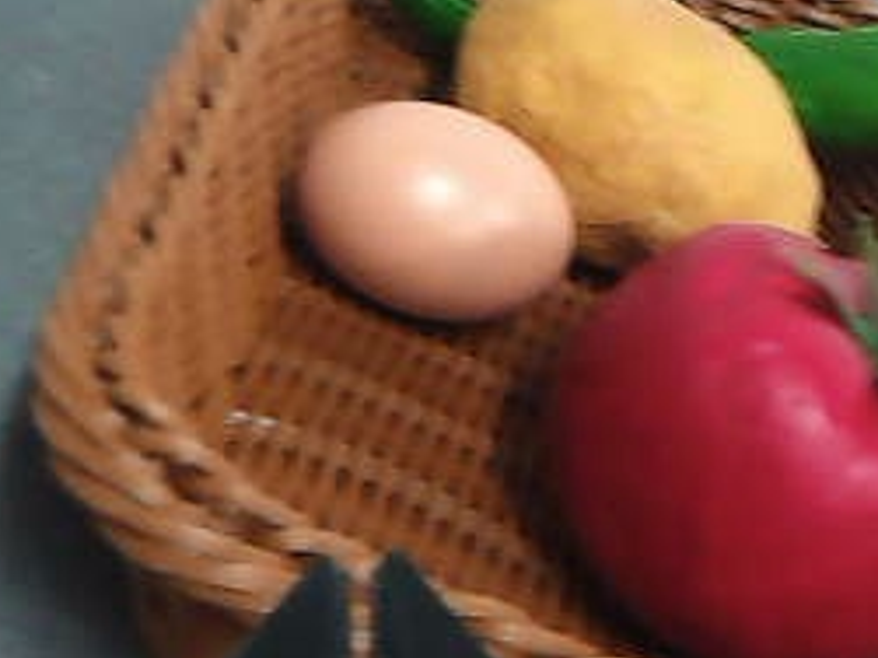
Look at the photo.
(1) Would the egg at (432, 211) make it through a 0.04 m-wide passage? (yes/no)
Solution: No.
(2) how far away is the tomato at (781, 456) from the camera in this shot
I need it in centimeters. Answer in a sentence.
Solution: From the viewpoint of this photo, the tomato at (781, 456) is 25.2 cm away.
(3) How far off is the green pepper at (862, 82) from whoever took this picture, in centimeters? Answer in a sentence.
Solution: The green pepper at (862, 82) appears at a camera distance of 39.8 cm.
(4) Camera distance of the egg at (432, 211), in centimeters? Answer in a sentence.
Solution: Along the camera's viewing axis, the egg at (432, 211) is 31.0 cm out.
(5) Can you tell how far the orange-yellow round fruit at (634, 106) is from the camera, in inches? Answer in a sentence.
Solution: The depth of the orange-yellow round fruit at (634, 106) is 13.5 in.
